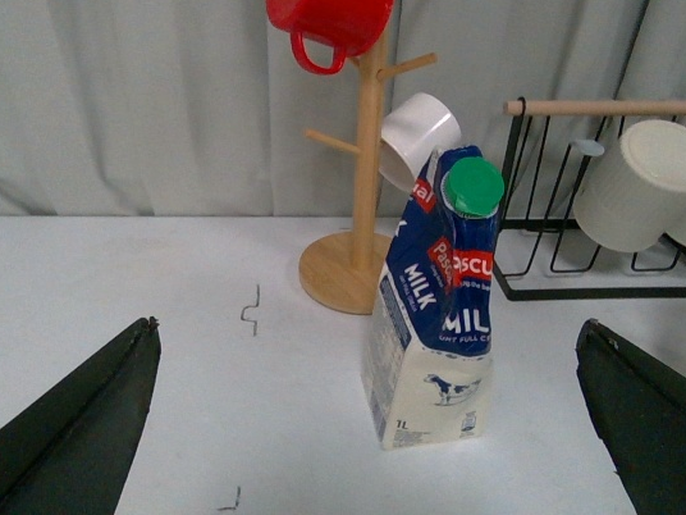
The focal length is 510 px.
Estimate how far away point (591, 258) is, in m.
0.533
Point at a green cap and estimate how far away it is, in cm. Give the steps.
Pixel: (472, 182)
Opposite edges: (453, 166), (495, 207)
Apparent size = sqrt((495 - 453)**2 + (207 - 166)**2) = 59 px
Physical size ~ 3.0 cm
Distance = focal length * physical size / apparent size = 510 * 3.0 / 59 = 25.9 cm
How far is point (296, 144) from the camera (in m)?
0.535
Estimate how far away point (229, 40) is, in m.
0.476
